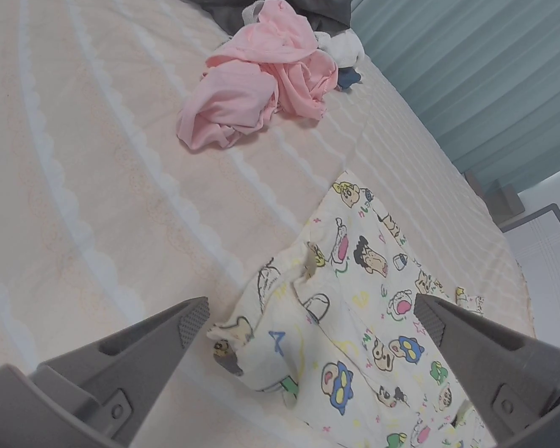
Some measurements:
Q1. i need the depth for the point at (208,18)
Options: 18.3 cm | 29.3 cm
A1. 29.3 cm

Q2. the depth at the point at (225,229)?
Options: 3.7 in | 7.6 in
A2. 7.6 in

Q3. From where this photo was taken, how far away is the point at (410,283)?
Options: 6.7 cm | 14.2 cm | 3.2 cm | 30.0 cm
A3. 30.0 cm

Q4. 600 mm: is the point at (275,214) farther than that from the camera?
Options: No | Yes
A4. No

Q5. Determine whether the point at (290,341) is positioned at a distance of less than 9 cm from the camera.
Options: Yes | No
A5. No

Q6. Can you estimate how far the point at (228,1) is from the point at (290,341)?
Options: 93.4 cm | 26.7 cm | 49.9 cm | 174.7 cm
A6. 49.9 cm

